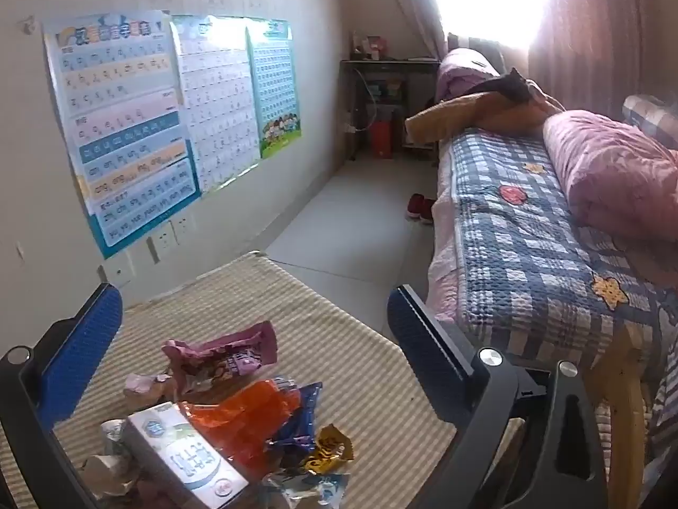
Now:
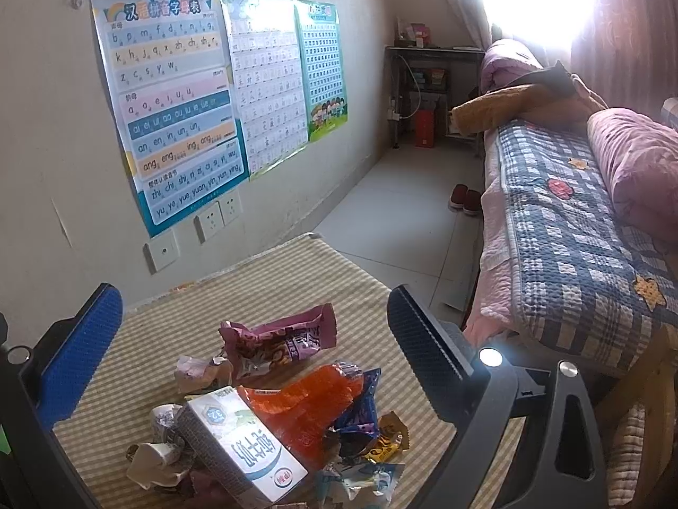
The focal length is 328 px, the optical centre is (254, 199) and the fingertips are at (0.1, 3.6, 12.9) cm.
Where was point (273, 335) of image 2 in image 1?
[213, 353]
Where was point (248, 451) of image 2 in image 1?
[187, 463]
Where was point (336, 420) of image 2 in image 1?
[277, 432]
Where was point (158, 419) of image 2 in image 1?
[106, 433]
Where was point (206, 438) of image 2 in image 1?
[147, 450]
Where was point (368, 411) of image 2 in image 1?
[305, 424]
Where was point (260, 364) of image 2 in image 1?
[203, 380]
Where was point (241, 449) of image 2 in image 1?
[181, 460]
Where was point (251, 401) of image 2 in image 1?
[191, 416]
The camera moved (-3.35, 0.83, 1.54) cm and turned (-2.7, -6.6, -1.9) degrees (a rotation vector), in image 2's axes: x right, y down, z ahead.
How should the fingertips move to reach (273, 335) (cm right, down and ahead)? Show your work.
Match in image 1: (213, 353)
Lens distortion: too large to triangulate
Depth by eye: about 35.2 cm
Right of the camera: about 2.2 cm
Down from the camera: about 15.6 cm
Offset = (right, down, depth) - fingertips = (2.2, 15.6, 35.2) - (0.1, 3.6, 12.9) = (2.1, 12.0, 22.3) cm
Between the fingers? no
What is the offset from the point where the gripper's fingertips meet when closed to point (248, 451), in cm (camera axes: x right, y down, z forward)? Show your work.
Match in image 1: (187, 463)
Lens distortion: too large to triangulate
Depth by eye: about 20.1 cm
Right of the camera: about -0.4 cm
Down from the camera: about 19.9 cm
Offset = (right, down, depth) - fingertips = (-0.4, 19.9, 20.1) - (0.1, 3.6, 12.9) = (-0.5, 16.3, 7.2) cm
Between the fingers? no
